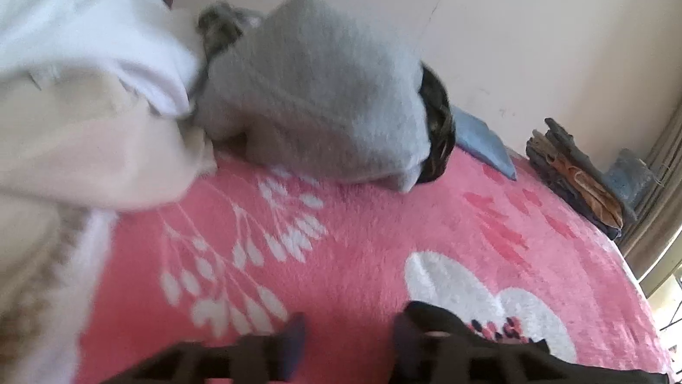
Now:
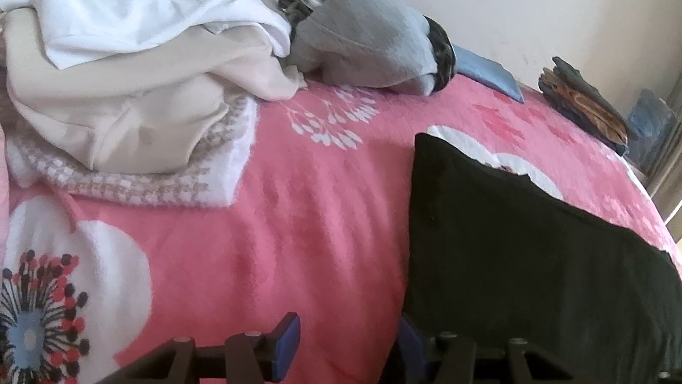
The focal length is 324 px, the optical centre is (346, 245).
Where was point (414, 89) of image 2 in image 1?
[388, 182]
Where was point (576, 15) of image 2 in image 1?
[563, 67]
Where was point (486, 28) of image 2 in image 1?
[463, 74]
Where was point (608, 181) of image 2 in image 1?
[611, 292]
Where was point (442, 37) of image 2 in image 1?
[439, 97]
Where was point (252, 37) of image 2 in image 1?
[94, 96]
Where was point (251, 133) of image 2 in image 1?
[84, 305]
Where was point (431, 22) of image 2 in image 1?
[425, 72]
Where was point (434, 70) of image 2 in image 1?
[425, 156]
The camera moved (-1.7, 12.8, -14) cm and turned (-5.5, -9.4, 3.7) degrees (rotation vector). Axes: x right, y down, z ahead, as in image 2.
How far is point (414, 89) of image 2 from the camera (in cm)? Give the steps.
In image 1: (388, 182)
Lens distortion: too large to triangulate
Estimated depth ≈ 39.7 cm
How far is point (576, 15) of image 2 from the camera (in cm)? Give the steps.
In image 1: (563, 67)
Lens distortion: too large to triangulate
Estimated depth ≈ 94.0 cm
